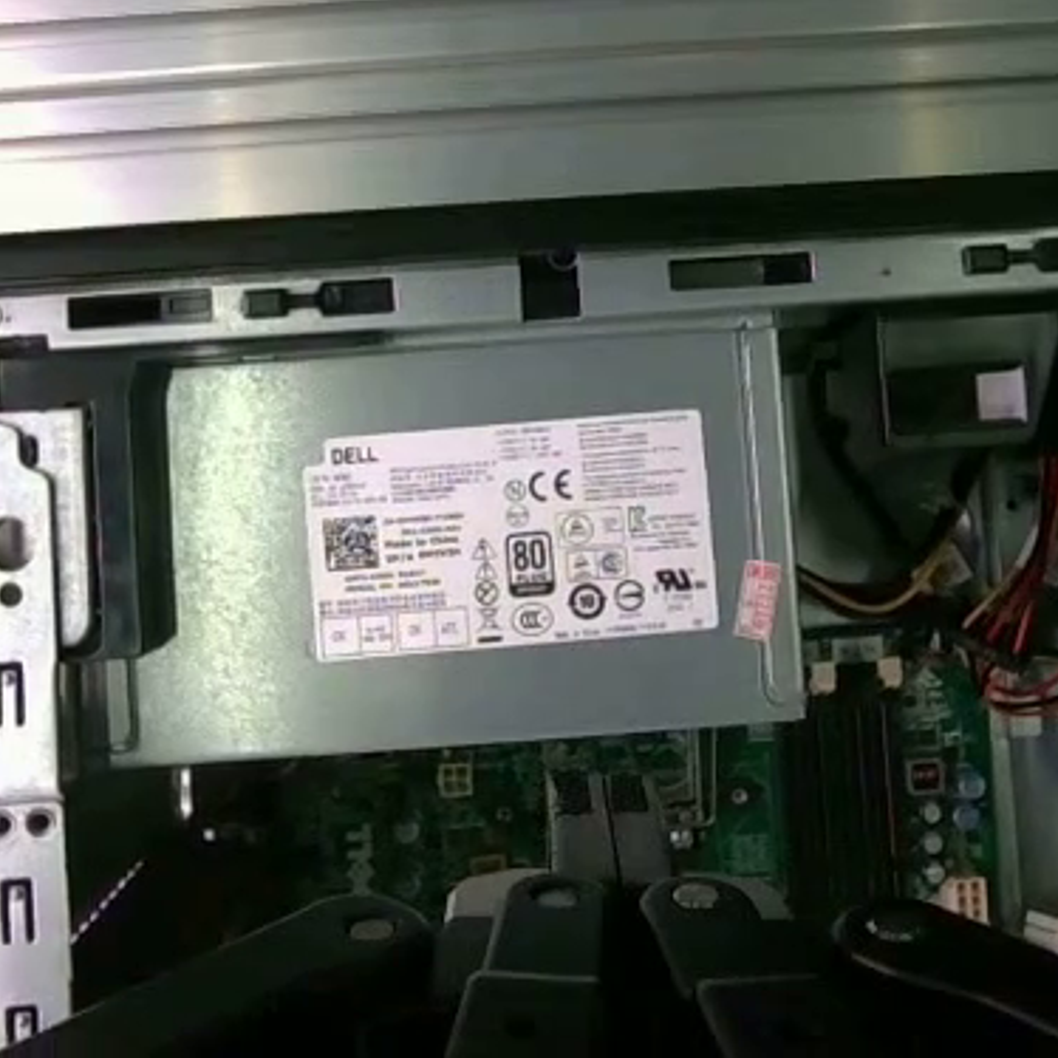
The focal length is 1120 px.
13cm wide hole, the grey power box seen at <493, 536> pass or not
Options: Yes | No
Yes
